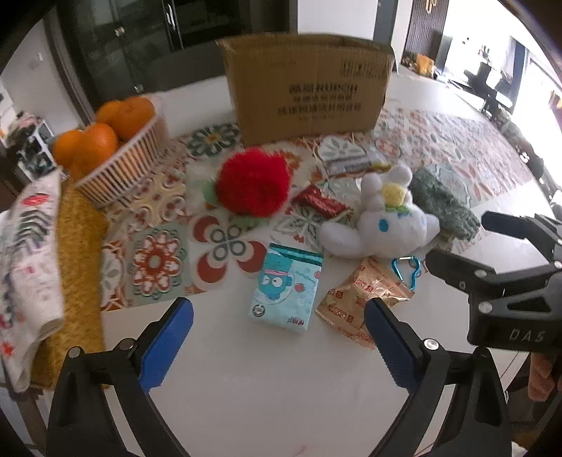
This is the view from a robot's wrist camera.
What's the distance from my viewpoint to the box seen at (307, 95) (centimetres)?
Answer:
24.1 cm
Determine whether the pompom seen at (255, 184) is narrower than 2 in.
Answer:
No
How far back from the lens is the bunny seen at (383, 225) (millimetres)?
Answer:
185 mm
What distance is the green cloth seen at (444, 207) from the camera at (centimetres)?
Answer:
22.2 cm
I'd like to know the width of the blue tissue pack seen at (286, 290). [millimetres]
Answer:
51 mm
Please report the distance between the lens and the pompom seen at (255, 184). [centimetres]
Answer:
19.6 cm
